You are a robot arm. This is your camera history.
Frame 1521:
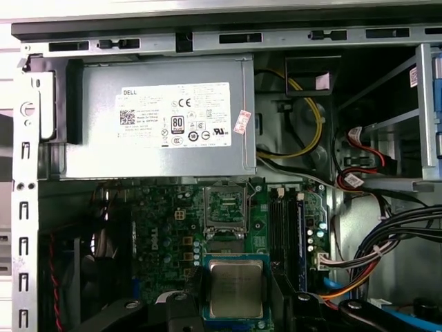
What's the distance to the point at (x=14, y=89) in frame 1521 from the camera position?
About 0.173m.

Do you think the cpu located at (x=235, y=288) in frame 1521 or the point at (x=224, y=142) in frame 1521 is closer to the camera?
The cpu located at (x=235, y=288) in frame 1521.

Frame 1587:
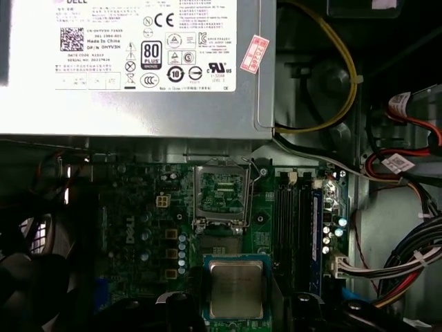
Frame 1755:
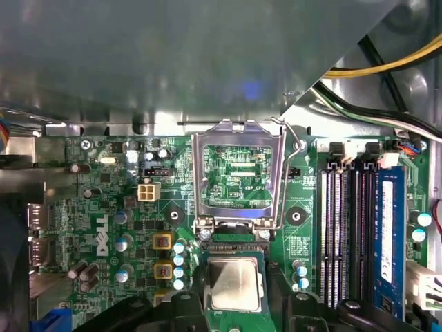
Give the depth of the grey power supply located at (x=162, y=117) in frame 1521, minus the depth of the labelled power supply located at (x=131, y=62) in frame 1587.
0.069m.

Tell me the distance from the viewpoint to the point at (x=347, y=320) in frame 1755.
About 0.097m.

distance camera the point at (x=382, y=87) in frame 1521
About 0.227m.

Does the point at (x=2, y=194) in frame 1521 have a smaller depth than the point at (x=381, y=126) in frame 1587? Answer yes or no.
No.

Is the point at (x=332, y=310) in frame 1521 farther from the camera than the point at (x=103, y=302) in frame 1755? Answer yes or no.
No.

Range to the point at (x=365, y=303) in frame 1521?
About 0.104m.

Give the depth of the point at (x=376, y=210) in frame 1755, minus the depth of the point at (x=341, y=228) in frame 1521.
-0.172m.

